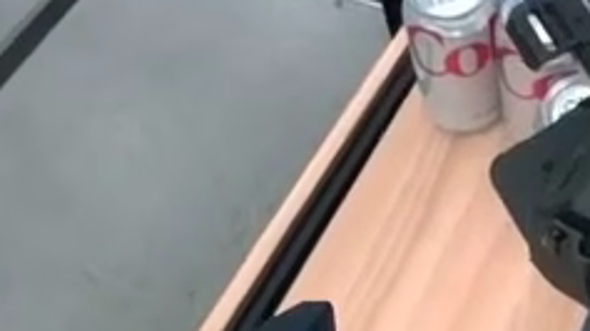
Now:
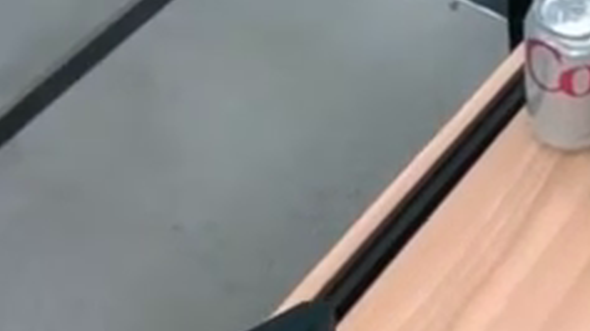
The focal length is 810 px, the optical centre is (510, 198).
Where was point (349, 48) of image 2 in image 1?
[237, 62]
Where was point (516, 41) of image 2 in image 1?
[395, 28]
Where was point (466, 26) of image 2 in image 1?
[354, 22]
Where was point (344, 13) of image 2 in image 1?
[226, 27]
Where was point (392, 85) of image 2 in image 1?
[287, 93]
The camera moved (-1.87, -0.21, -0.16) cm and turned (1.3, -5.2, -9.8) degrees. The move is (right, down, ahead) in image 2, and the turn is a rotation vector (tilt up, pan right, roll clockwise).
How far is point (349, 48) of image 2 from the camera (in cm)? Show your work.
Same point in image 1: (237, 62)
Lens distortion: small
With the camera's turn undone = (237, 62) rotated by (-1.3, 5.2, 9.8) degrees = (342, 47)
Parallax in x = 342 - 349 = -7 px, too small to triangulate
Depth ≈ 196.4 cm
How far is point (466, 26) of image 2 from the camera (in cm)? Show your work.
Same point in image 1: (354, 22)
Lens distortion: small
With the camera's turn undone = (354, 22) rotated by (-1.3, 5.2, 9.8) degrees = (459, 26)
Parallax in x = 459 - 466 = -7 px, too small to triangulate
Depth ≈ 199.4 cm
